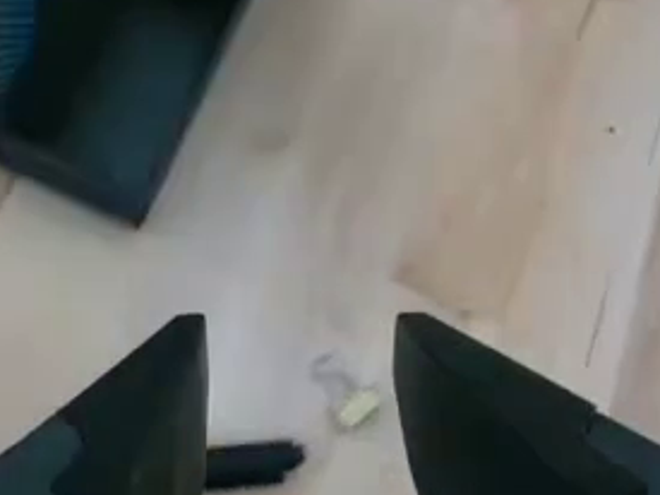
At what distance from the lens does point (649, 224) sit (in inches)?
12.54

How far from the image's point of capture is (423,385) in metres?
0.10

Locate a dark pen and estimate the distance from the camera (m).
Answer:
(250, 464), 0.248 m

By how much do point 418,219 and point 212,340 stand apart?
8.9 centimetres

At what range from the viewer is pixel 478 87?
0.31 m

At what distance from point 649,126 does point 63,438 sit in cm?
31.1

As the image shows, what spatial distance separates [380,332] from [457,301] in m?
0.03

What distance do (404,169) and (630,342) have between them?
0.10m

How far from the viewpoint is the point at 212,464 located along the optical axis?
9.68 inches

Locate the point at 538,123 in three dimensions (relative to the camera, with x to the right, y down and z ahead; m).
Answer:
(0.081, -0.049, 0.317)

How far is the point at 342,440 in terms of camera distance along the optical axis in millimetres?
264

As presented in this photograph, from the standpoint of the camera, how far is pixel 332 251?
0.28 metres

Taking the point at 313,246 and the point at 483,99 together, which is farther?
the point at 483,99

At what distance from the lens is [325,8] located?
0.995 feet

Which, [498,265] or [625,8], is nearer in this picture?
[498,265]

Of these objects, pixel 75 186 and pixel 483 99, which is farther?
pixel 483 99

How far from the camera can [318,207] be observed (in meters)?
0.28

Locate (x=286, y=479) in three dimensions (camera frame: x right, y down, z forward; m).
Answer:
(-0.015, 0.075, 0.256)
